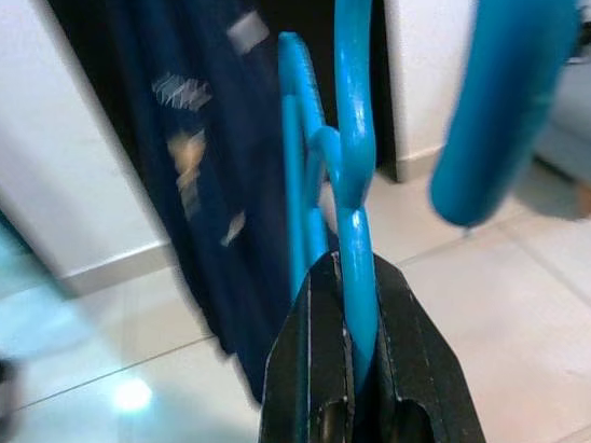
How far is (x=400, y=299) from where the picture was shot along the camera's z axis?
0.080 m

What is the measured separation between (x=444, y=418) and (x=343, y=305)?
0.024 m

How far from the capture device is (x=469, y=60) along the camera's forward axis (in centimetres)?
6.0

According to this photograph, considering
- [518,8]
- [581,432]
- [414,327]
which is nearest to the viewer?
[518,8]

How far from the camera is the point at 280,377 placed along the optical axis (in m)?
0.068

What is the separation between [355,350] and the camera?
0.071m

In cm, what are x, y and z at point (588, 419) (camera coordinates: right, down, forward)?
(55.0, 37.3, 79.9)

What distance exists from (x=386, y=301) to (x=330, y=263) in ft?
0.045

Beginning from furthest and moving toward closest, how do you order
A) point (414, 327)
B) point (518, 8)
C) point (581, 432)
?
point (581, 432)
point (414, 327)
point (518, 8)

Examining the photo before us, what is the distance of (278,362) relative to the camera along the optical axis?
2.77 inches

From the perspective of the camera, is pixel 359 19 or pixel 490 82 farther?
pixel 359 19

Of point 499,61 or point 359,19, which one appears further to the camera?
point 359,19

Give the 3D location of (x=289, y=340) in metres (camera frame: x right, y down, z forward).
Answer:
(-0.001, 0.020, 0.073)

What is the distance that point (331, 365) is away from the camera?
0.066m

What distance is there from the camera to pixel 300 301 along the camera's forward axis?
0.259 feet

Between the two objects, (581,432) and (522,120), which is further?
(581,432)

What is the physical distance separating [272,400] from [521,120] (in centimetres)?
5.3

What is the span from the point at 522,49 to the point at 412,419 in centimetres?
5.4

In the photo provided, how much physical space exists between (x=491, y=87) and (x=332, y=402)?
0.161 ft

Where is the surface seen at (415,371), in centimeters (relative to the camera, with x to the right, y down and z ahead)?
(1.9, 2.3, 6.7)

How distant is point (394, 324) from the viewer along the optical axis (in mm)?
74

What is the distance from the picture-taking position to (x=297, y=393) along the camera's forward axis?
64 mm
